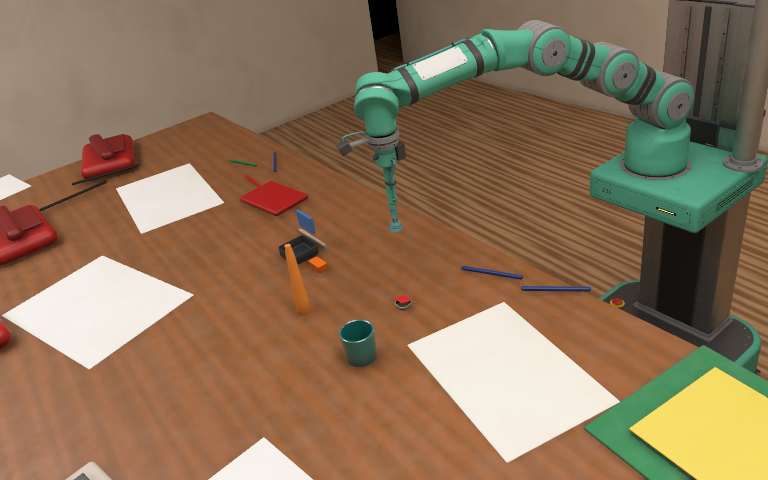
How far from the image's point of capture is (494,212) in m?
3.362

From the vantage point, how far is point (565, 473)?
3.759ft

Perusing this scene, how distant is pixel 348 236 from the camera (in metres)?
1.911

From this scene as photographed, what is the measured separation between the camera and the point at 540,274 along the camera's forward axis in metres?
1.632

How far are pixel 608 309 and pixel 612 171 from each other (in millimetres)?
412

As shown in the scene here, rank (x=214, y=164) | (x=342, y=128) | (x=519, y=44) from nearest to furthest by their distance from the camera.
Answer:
(x=519, y=44) → (x=214, y=164) → (x=342, y=128)

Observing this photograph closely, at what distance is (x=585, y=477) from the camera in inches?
44.63

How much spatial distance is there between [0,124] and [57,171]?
4.564 ft

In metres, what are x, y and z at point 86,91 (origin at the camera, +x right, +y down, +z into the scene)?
(-1.754, -0.875, 3.910)

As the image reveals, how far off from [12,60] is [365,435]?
3.361 metres

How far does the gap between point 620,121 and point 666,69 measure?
240.5 cm

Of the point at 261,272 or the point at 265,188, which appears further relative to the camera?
the point at 265,188

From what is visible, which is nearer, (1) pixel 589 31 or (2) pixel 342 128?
(1) pixel 589 31

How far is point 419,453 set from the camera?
122.5cm

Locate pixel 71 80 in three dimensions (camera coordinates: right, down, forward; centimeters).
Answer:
(-180.9, -92.3, 383.9)

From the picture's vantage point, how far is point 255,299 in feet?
5.615

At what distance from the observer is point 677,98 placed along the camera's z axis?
1.557m

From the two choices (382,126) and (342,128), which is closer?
(382,126)

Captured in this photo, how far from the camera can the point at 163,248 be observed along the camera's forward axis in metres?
2.002

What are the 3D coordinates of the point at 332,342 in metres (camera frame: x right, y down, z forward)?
(-0.118, 0.236, 1.525)

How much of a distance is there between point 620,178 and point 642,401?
64.1 centimetres

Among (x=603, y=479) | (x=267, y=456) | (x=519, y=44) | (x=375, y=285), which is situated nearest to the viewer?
(x=603, y=479)

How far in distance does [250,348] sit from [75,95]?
2979mm
